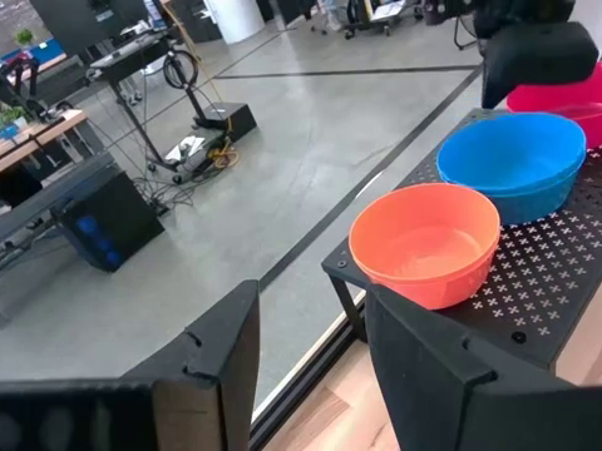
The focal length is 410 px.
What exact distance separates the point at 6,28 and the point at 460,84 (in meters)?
4.018

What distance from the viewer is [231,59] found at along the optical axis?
16.788 feet

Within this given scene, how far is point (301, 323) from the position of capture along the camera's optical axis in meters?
1.655

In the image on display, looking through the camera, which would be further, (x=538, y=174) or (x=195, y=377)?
(x=538, y=174)

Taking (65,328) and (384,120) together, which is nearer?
(65,328)

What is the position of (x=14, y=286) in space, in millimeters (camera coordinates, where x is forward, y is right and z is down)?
(2727, -2019, 428)

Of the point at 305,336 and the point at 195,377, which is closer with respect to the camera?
the point at 195,377

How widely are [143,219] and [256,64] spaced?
2.991m

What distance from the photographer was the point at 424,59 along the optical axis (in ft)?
11.009

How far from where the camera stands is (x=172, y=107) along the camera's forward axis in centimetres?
414.2

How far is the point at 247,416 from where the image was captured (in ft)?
0.293

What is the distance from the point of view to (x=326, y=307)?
1.676m

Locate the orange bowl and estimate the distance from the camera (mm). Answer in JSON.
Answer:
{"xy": [428, 244], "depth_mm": 379}

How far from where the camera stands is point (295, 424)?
44.3 centimetres

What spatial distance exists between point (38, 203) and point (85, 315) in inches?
30.42

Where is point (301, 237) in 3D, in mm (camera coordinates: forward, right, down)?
(2100, 0, 62)

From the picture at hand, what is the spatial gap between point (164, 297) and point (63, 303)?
0.777m

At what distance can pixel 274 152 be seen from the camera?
2972 mm
